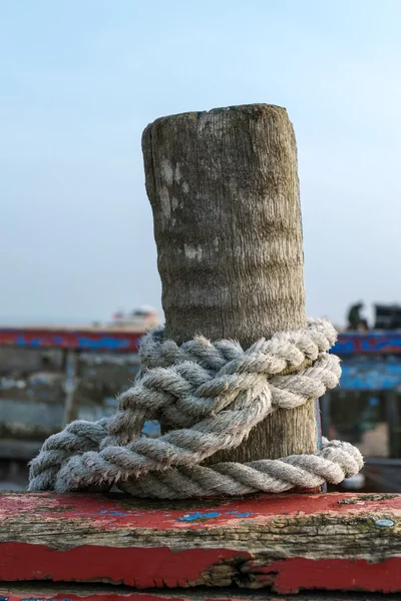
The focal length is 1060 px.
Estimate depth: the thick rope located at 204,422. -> around 105.0 cm
